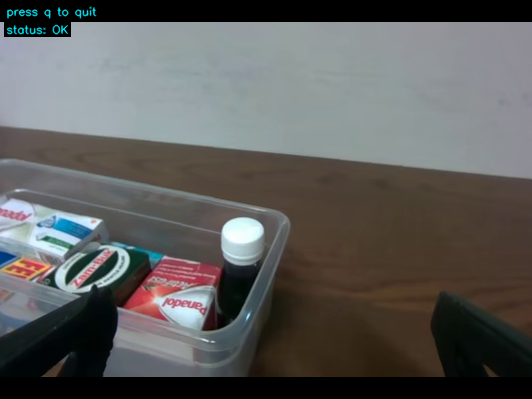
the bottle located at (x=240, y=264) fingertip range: 12 centimetres
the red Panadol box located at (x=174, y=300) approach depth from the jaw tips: 13 centimetres
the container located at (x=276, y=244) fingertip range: 14 centimetres
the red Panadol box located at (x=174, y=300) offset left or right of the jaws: 8 centimetres to the left
